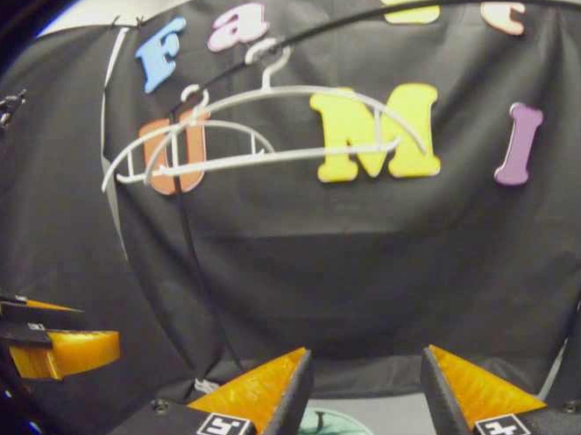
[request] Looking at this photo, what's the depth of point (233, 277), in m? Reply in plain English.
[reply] The estimated depth of point (233, 277) from the camera is 0.910 meters.
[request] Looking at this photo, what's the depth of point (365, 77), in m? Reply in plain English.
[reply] The camera is separated from point (365, 77) by 0.662 meters.
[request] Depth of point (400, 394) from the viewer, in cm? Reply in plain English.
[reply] Measured from the camera, point (400, 394) is 100.1 centimeters away.
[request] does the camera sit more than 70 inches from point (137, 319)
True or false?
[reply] False
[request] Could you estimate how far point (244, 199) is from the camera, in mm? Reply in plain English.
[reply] From the lens, point (244, 199) is about 835 millimeters away.
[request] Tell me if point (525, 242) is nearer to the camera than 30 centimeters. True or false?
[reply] False
